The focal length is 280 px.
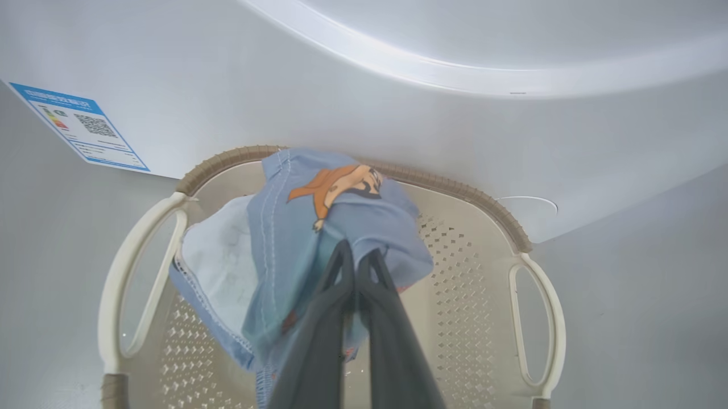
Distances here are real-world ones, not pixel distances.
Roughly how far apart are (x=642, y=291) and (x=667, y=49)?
0.351 metres

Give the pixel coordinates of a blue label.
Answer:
(80, 125)

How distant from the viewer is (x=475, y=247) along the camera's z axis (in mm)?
271

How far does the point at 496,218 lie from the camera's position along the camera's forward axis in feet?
0.813

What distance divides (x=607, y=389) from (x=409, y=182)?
0.311m

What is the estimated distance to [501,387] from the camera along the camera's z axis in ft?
0.679

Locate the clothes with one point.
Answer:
(307, 227)

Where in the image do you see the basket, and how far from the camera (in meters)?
(471, 267), 0.275 meters

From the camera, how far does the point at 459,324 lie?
10.54 inches

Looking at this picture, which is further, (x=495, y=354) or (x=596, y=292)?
(x=596, y=292)

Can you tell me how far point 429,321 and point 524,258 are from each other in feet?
0.390

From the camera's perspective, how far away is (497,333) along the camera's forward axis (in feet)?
0.764

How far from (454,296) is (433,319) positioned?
0.033 m

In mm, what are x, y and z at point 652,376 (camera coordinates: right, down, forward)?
(330, 207, 292)

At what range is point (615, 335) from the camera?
30.8 centimetres

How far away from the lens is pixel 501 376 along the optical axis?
0.695 ft

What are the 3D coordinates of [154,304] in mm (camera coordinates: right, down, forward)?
(-125, 65, 161)

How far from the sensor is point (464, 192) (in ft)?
0.801

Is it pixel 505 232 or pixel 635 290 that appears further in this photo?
pixel 635 290
